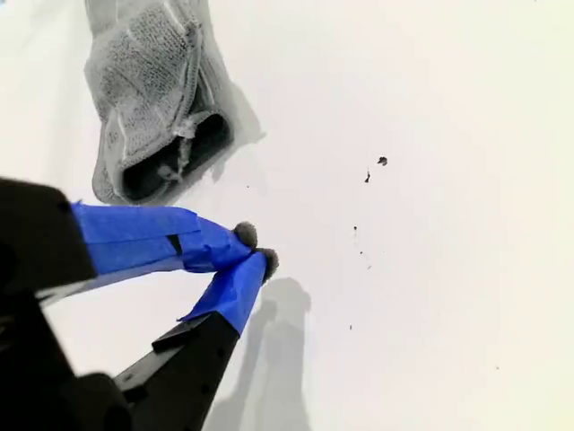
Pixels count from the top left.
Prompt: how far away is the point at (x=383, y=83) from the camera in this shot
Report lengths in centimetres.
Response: ~16.5cm.

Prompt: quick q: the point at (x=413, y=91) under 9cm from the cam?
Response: Nope.

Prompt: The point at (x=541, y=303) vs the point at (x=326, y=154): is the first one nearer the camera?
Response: Yep.

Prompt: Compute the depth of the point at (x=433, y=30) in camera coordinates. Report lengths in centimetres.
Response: ~16.1cm.

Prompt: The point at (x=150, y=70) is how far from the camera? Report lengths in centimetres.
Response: ~18.9cm.

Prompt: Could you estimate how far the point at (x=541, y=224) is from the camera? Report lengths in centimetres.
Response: ~11.7cm.

